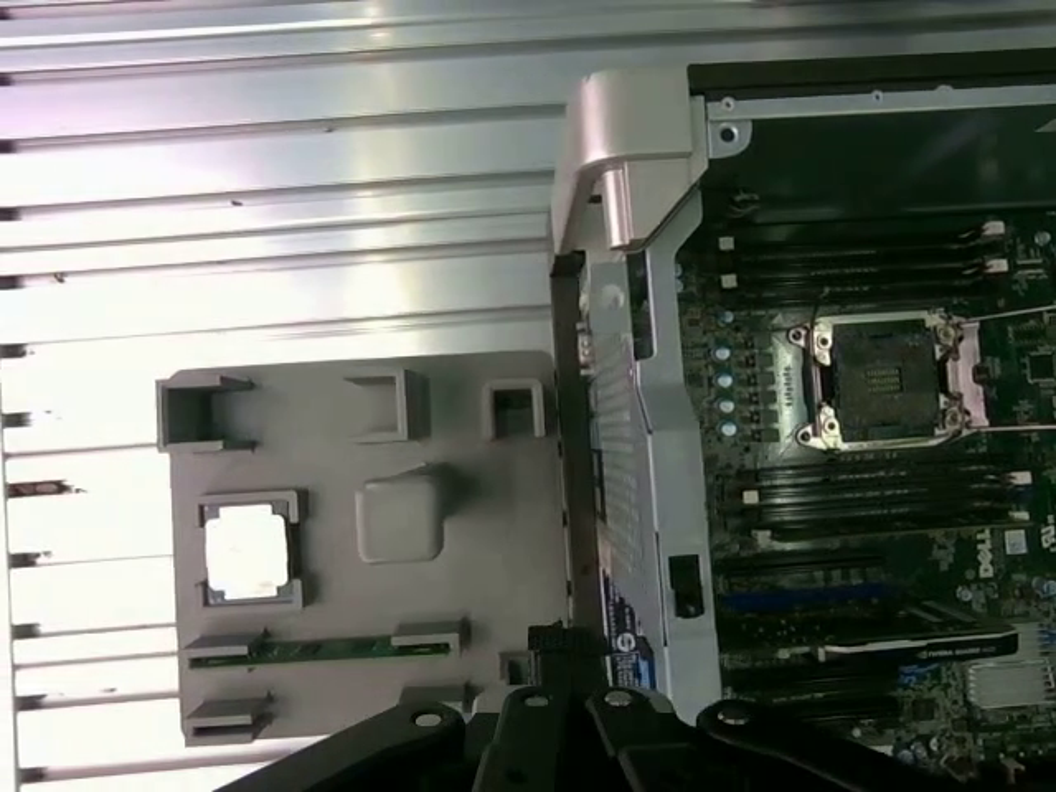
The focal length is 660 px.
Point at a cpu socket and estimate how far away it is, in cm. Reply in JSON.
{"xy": [888, 380], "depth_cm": 36.1}
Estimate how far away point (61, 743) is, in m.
0.364
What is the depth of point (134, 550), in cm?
36.7
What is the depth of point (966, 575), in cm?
36.0
